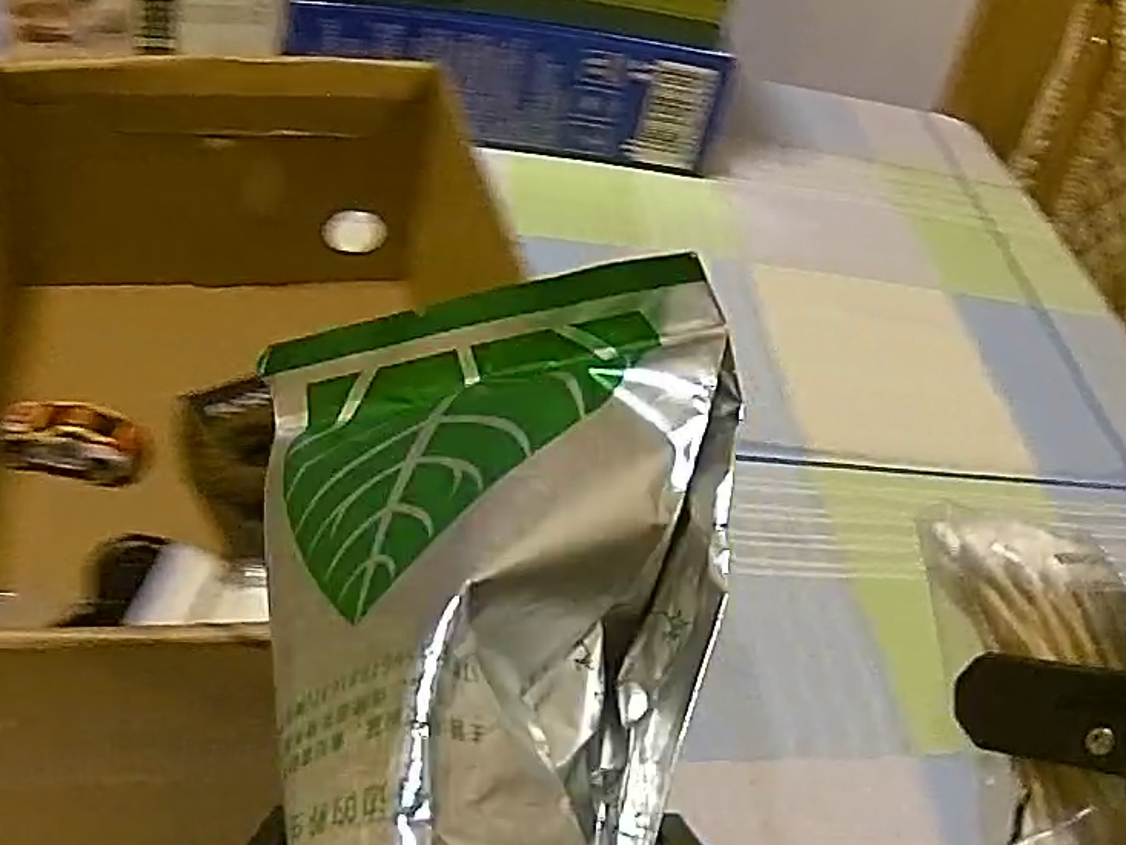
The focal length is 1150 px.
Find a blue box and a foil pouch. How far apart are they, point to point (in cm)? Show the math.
Blue box: pixel (578, 92), depth ≈ 68.5 cm
Foil pouch: pixel (501, 475), depth ≈ 14.6 cm
Offset in the image plane ≈ 28.9 cm
Depth offset = 68.5 - 14.6 = 53.9 cm
Distance = √(offset in the image plane² + depth offset²) = √(28.9² + 53.9²) = 61.2 cm
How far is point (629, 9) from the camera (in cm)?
64.8
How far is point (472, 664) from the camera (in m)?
0.13
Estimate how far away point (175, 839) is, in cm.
33.1
